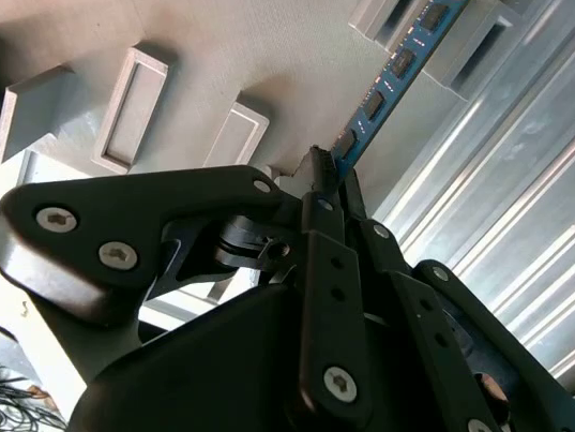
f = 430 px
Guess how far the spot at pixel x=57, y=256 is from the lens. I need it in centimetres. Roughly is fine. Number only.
7

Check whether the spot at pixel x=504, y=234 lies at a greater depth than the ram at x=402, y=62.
Yes

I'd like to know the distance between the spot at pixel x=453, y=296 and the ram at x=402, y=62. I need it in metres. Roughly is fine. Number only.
0.09

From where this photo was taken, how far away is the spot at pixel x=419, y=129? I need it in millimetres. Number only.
198

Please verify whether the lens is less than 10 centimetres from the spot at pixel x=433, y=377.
Yes

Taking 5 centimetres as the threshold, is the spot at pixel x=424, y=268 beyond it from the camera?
Yes

